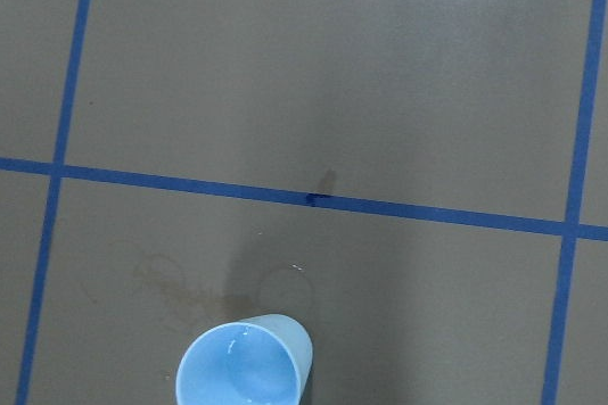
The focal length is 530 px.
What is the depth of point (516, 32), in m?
0.385
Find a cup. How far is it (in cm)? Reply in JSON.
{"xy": [243, 373], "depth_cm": 38.0}
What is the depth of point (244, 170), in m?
0.386
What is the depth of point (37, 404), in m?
0.385
